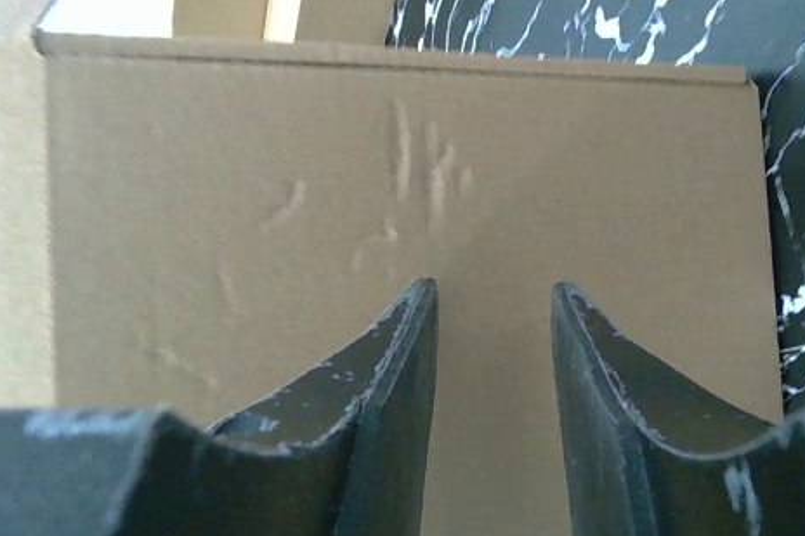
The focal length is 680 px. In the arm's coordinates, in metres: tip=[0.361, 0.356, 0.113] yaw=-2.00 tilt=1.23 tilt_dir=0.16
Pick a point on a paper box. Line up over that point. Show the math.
Paper box: pixel (179, 217)
Where the gripper would land: (738, 268)
Error right in the picture: about -0.030 m
Error up in the picture: about 0.016 m
Picture right, in the arm's axes = (cos(yaw), sin(yaw)) = (cos(-2.00), sin(-2.00)) = (-0.416, -0.909)
Picture up, in the arm's axes = (-sin(yaw), cos(yaw)) = (0.909, -0.416)
Move = error right * picture right + error up * picture up = -0.030 * (-0.416, -0.909) + 0.016 * (0.909, -0.416) = (0.027, 0.021) m
New position = tip + move = (0.361, 0.356) + (0.027, 0.021) = (0.388, 0.377) m
Distance to move = sqrt(0.027^2 + 0.021^2) = 0.034 m
Lined up before the move (within 0.02 m)? 0.034 >= 0.02, so no
